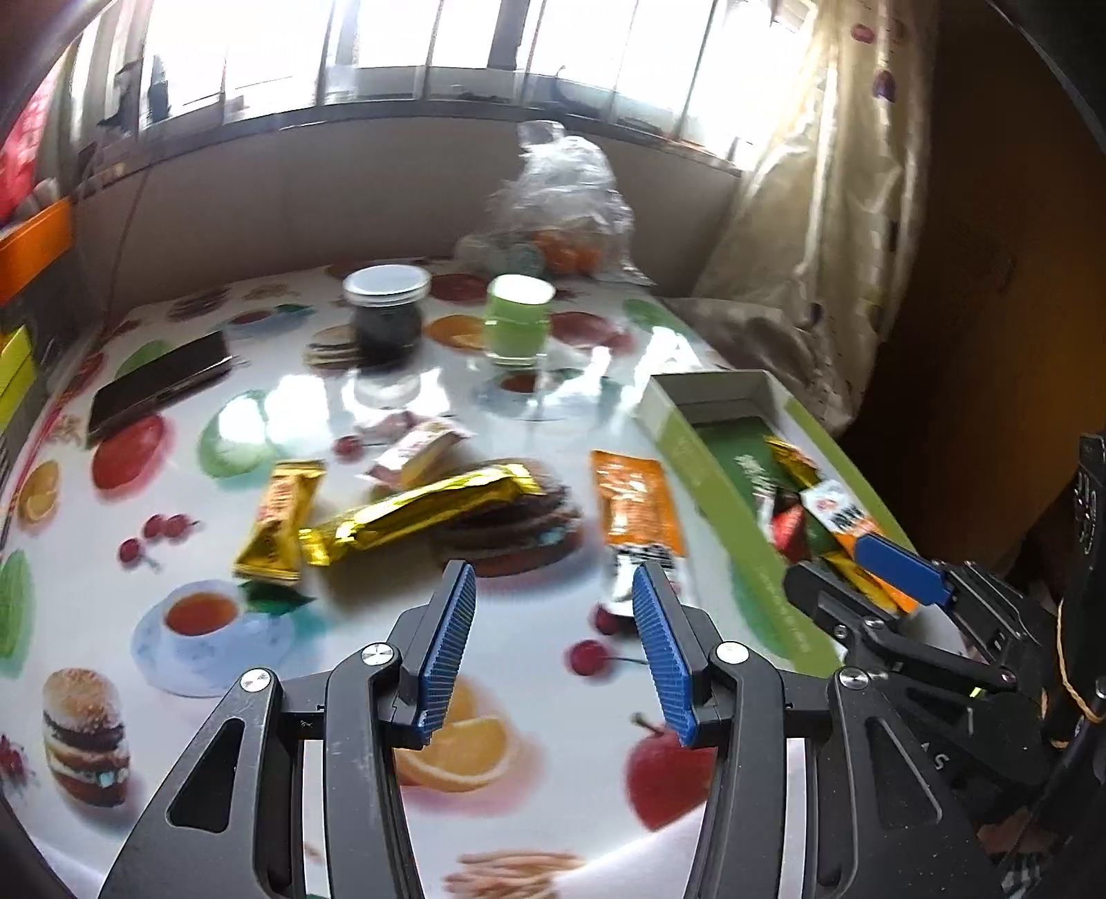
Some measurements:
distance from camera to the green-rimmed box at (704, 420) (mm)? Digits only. 339
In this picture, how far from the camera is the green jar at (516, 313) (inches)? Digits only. 12.4
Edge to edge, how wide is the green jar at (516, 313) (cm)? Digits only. 5.3
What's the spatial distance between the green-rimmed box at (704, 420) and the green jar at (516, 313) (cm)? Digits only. 17.6
